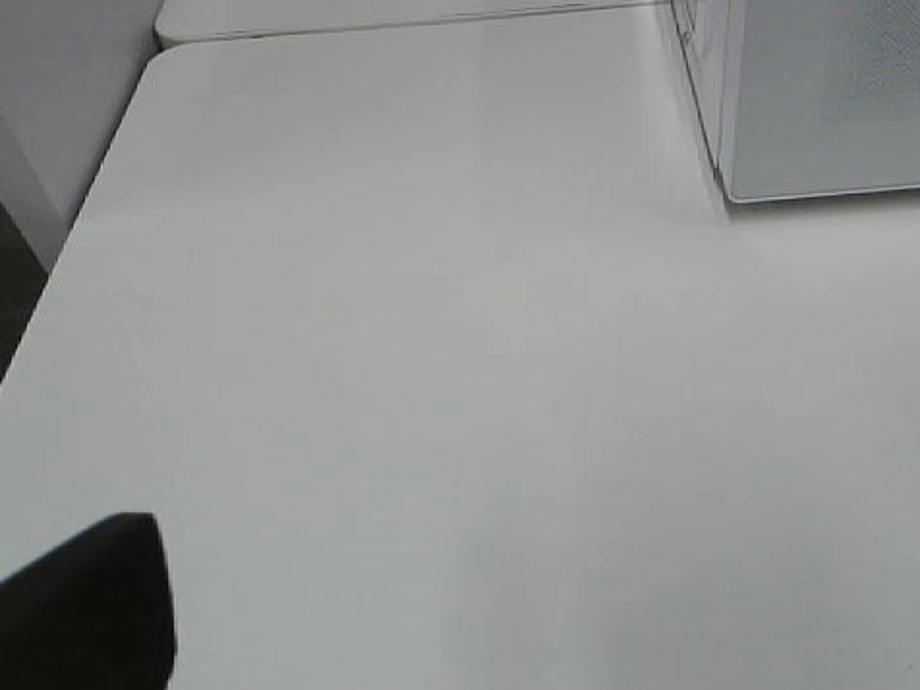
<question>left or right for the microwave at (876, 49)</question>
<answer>right</answer>
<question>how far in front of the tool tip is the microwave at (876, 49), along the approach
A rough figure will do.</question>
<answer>approximately 35 centimeters</answer>
